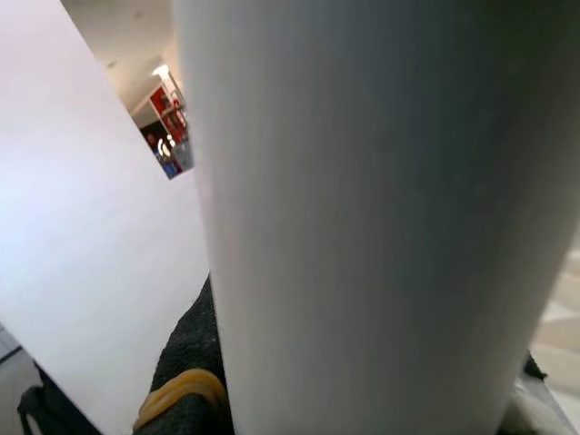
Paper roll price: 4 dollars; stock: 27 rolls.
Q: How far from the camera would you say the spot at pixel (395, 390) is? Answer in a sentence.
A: Its depth is about 5.6 centimeters.
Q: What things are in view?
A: A large smooth grey surface, a flat white panel, a dark textured object with a yellow band, and a blurry background with red items and a light are in view.
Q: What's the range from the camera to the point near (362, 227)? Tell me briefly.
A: Estimated at 4.8 centimeters.
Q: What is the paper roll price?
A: 4 dollars
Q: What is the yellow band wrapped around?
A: The yellow band is around a dark, rough-textured object.
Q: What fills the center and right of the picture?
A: It is a large, smooth grey object very close to the camera.
